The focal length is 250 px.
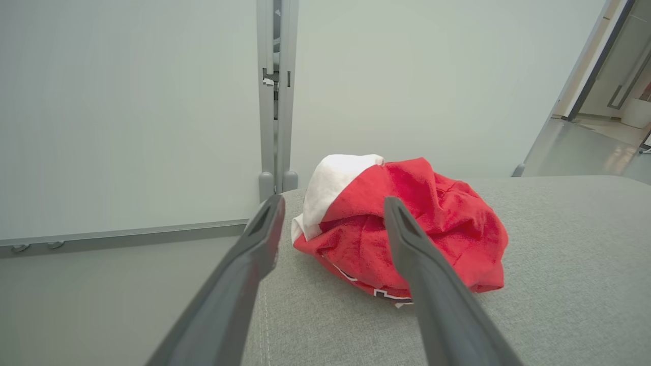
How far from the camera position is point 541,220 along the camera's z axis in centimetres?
36.9

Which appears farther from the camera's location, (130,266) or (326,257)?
(130,266)

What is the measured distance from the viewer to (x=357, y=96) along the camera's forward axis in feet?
2.043

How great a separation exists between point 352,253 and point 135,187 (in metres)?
0.615

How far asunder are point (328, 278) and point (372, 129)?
50.1cm

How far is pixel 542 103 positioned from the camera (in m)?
0.801

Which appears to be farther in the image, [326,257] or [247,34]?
[247,34]

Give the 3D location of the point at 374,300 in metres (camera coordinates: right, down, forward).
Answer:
(0.046, 0.115, 0.240)

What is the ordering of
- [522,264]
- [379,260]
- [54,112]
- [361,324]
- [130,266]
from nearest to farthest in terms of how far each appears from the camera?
[379,260]
[361,324]
[522,264]
[54,112]
[130,266]

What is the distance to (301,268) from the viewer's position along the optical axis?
0.277 meters

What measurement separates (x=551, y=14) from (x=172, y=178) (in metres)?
1.086

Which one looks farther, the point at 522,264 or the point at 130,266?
the point at 130,266

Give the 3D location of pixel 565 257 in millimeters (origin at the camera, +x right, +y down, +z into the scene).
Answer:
(302, 96, 302)

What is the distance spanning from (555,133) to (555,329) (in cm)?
303.1

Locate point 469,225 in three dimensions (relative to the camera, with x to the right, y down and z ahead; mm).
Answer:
(107, 33, 185)

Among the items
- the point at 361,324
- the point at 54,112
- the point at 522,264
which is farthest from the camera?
the point at 54,112

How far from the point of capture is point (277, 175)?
0.674 metres

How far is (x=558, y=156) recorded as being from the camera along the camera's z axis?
1890 mm

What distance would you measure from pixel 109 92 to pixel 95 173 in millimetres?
194

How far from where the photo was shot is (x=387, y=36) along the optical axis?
1.859ft

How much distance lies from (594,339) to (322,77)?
1.939 feet

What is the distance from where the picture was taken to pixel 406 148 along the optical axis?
29.38 inches

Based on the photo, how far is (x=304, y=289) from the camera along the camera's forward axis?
0.255 metres
